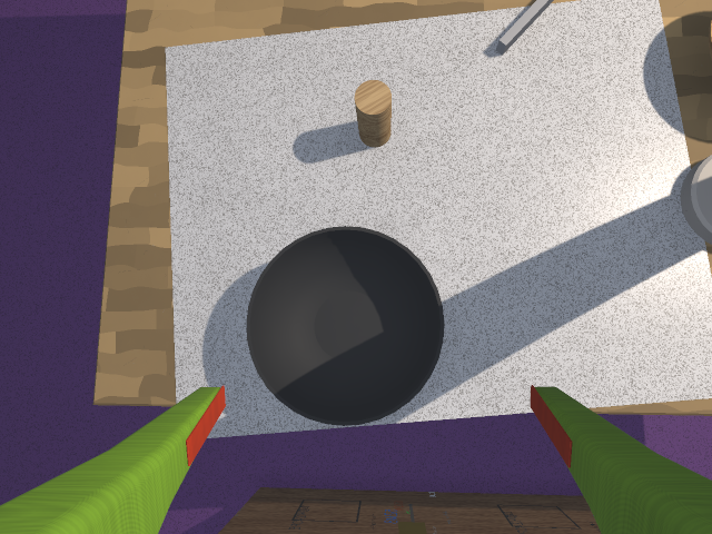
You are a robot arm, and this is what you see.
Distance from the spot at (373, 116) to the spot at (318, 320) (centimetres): 18.5 centimeters
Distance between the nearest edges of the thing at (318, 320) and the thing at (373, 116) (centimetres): 9.2 centimeters
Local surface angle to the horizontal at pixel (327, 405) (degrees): 62°
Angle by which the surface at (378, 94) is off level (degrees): 0°
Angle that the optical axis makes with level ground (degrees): 81°
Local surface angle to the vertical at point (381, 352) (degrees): 80°
